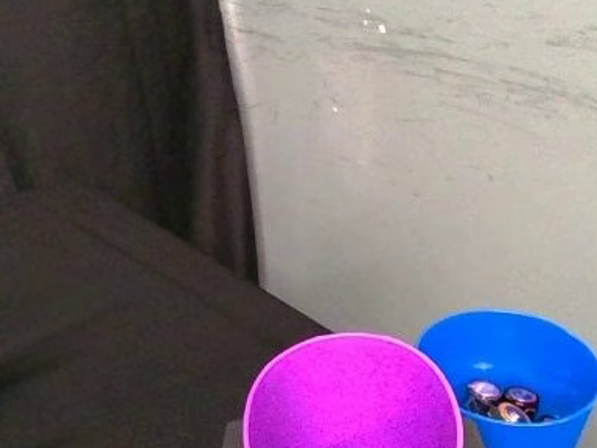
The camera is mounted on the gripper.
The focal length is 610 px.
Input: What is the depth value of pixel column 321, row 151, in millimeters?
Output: Approximately 857 millimetres
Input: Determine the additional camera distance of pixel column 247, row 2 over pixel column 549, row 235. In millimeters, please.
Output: Approximately 252 millimetres
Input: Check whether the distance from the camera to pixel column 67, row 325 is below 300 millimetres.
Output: No
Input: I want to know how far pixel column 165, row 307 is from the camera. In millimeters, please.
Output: Approximately 551 millimetres
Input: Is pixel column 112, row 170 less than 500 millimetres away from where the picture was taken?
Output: No
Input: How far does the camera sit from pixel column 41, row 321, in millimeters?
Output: Approximately 539 millimetres
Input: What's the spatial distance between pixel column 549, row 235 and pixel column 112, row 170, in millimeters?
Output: Approximately 577 millimetres
